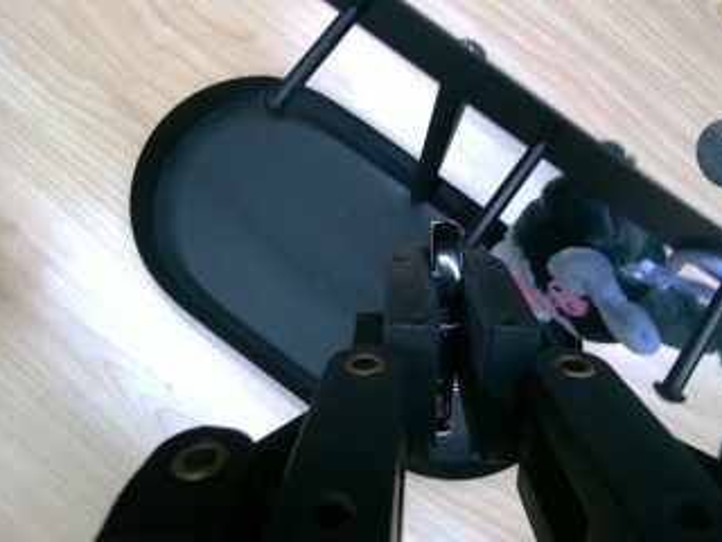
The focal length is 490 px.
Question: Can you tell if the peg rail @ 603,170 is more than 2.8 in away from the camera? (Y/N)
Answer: Y

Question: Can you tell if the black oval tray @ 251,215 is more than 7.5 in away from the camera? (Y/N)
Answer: Y

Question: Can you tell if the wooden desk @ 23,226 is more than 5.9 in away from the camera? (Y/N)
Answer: Y

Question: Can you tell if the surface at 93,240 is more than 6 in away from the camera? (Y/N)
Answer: Y

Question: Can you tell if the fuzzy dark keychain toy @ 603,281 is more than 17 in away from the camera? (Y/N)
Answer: N

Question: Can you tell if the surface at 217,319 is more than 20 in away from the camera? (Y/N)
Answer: N

